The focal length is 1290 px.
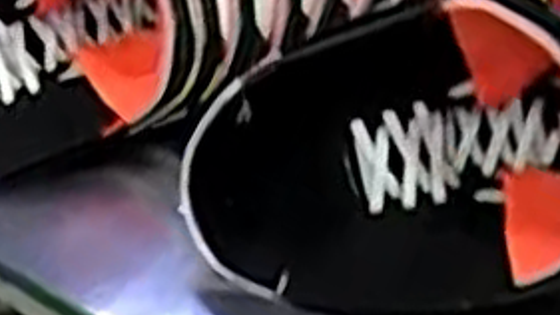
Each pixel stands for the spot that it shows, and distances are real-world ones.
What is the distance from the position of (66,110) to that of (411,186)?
0.231 meters

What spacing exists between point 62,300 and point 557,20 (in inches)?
10.93

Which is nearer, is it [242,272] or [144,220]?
[242,272]

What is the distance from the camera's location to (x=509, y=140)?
0.689 meters

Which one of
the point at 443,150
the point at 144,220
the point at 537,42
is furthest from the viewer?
the point at 144,220

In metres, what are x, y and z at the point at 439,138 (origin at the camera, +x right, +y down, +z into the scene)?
(0.083, -0.010, 0.669)

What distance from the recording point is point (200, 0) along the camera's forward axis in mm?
760

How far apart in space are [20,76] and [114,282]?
0.172 metres

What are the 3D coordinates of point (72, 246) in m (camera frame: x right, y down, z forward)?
(-0.109, 0.047, 0.705)

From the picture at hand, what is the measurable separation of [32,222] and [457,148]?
23.2 cm

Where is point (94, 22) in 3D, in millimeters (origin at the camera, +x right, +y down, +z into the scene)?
(-117, -86, 834)

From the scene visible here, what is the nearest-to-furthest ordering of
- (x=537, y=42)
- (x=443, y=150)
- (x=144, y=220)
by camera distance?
1. (x=537, y=42)
2. (x=443, y=150)
3. (x=144, y=220)

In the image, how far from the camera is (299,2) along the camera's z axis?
798mm

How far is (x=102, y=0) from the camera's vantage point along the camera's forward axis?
0.826 meters

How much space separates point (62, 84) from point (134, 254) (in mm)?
131

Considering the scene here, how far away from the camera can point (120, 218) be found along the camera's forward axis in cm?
74.3

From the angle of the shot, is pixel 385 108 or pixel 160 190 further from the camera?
pixel 160 190

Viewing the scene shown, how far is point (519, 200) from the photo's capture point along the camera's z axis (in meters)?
0.645

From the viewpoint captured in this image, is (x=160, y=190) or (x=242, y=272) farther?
(x=160, y=190)

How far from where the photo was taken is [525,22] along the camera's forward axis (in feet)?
1.982

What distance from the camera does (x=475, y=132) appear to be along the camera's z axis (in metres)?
0.677

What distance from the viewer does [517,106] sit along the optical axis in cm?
67.0

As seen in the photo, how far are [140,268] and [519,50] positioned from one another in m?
0.229
